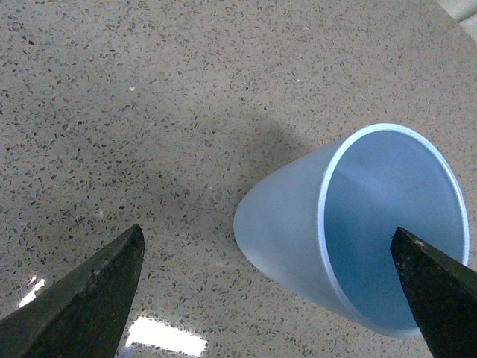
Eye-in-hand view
Prompt: Which way and how far, horizontally and vertically, to line the fingers up with the cup, in centimeters?
Response: right: 1.4, then up: 0.9

